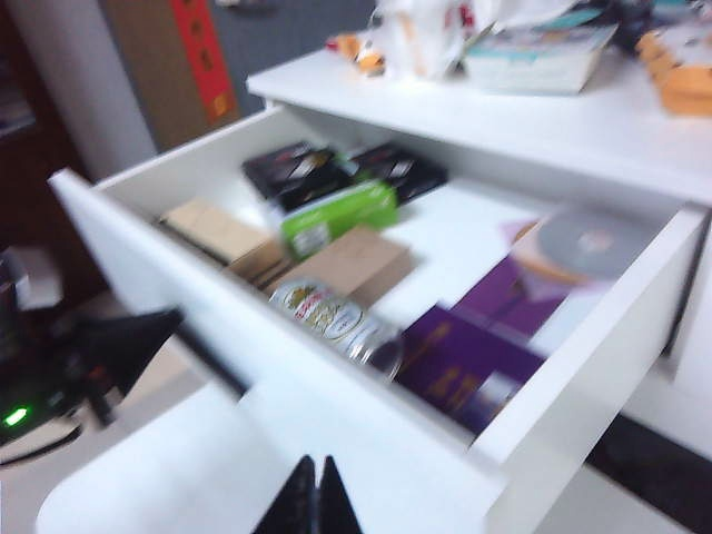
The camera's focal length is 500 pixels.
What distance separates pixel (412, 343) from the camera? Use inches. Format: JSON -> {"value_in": 18.1}
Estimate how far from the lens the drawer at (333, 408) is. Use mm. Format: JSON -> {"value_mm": 308}
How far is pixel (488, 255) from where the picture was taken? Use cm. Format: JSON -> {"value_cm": 54.2}
